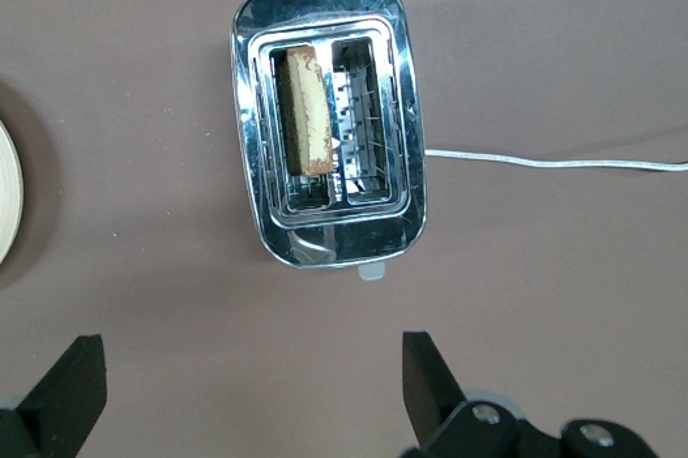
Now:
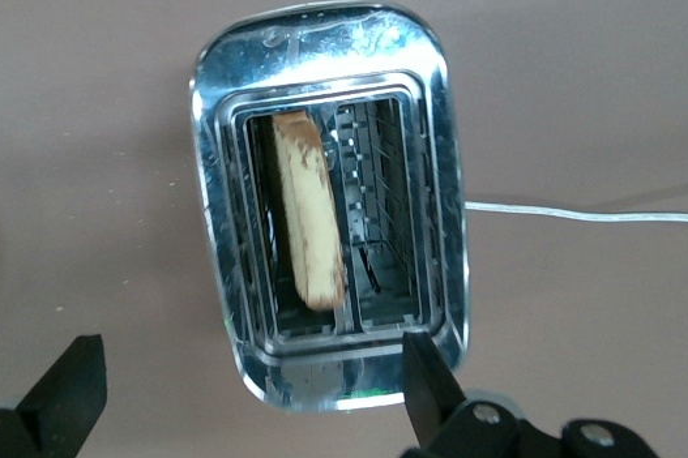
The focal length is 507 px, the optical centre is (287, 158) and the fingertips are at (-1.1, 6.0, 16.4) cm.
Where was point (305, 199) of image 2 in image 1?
[307, 89]
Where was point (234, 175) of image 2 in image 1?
[260, 91]
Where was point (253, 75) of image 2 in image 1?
[275, 20]
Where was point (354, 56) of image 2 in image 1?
[342, 8]
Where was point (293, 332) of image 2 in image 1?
[299, 208]
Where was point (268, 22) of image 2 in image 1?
out of view
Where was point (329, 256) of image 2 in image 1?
[323, 128]
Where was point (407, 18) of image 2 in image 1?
out of view
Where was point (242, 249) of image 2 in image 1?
[264, 145]
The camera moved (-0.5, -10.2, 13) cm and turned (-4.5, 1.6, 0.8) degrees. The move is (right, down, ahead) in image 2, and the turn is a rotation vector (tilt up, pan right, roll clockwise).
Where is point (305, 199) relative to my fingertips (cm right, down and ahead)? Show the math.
Match in image 1: (307, 89)
Lens distortion: small
Without the rotation = (307, 89) rotated by (4.5, -1.6, -0.8) degrees = (292, 48)
Parallax in y = 48 - 199 = -151 px
Pixels from centre = 48 - 158 = -110 px
Depth = (focal length * move down - pixels from centre * move ahead) / parallax = (507 * (-10.2) - (-110) * 13) / (-151) = (-5171.4 - (-1430)) / (-151) = -3741.4 / (-151) = 24.8 cm
Right of the camera = (x - centre x) * depth / focal length = (305 - 287) * 24.8 / 507 = 0.9 cm
Down from the camera = (y - centre y) * depth / focal length = (199 - 158) * 24.8 / 507 = 2.0 cm
From the fingertips = (right, down, depth) - fingertips = (0.9, 2.0, 24.8) - (-1.1, 6.0, 16.4) = (2.0, -4.0, 8.4) cm
Between the fingers? no
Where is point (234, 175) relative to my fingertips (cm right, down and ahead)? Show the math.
Match in image 1: (260, 91)
Lens distortion: small
Without the rotation = (260, 91) rotated by (4.5, -1.6, -0.8) degrees = (244, 50)
Parallax in y = 50 - 175 = -125 px
Pixels from centre = 50 - 158 = -108 px
Depth = (focal length * move down - pixels from centre * move ahead) / parallax = (507 * (-10.2) - (-108) * 13) / (-125) = (-5171.4 - (-1404)) / (-125) = -3767.4 / (-125) = 30.1 cm
Right of the camera = (x - centre x) * depth / focal length = (234 - 287) * 30.1 / 507 = -3.1 cm
Down from the camera = (y - centre y) * depth / focal length = (175 - 158) * 30.1 / 507 = 1.0 cm
From the fingertips = (right, down, depth) - fingertips = (-3.1, 1.0, 30.1) - (-1.1, 6.0, 16.4) = (-2.0, -5.0, 13.7) cm
Between the fingers? no
